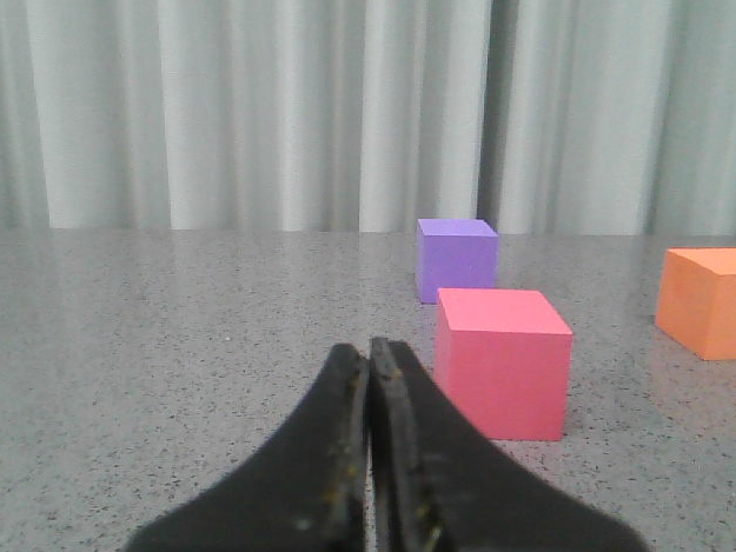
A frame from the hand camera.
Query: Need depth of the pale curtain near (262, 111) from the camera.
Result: 67.9 centimeters
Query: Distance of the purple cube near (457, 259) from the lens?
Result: 47.1 centimeters
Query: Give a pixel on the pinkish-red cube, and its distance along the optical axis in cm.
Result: (504, 364), 28.8 centimeters
